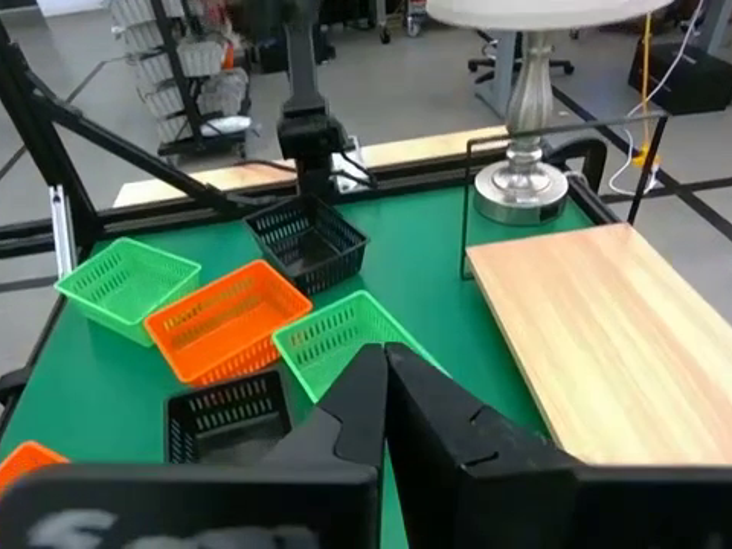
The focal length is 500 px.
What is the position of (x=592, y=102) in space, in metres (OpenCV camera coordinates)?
(1.196, -0.910, 2.703)

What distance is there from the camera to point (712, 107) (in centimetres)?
255.5

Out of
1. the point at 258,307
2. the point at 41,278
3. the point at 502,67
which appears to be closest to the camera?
the point at 258,307

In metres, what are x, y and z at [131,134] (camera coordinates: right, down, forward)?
(-1.406, -0.837, 2.863)

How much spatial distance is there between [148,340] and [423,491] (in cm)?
53.9

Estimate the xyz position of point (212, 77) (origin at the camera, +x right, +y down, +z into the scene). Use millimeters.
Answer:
(-857, -1101, 2698)

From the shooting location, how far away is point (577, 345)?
18.10 inches

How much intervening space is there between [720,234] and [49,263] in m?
2.709

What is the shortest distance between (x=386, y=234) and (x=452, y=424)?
2.049 ft

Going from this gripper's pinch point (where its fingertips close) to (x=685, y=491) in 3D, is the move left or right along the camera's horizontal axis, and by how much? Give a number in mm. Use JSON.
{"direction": "right", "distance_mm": 20}

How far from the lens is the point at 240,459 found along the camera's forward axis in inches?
17.36

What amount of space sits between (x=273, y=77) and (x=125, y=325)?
133.82 inches

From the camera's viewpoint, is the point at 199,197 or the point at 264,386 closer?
the point at 264,386

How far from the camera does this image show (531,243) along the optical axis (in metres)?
0.576

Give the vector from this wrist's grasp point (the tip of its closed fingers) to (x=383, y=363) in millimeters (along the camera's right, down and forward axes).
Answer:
(0, -3, -17)

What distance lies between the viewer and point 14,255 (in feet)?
2.426

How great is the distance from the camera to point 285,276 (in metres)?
0.579

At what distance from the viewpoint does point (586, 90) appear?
9.276ft

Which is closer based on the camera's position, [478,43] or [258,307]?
[258,307]

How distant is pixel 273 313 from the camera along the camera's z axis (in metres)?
0.585

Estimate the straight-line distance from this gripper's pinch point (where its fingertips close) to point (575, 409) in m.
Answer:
0.356

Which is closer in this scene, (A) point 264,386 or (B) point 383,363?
(B) point 383,363

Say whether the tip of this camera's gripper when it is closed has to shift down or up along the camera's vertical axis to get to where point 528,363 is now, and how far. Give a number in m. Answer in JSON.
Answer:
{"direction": "down", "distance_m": 0.060}

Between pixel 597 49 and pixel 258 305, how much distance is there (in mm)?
3490

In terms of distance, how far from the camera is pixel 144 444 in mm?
461

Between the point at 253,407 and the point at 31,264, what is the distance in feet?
7.192

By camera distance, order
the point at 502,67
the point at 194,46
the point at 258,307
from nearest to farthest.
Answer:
the point at 258,307, the point at 194,46, the point at 502,67
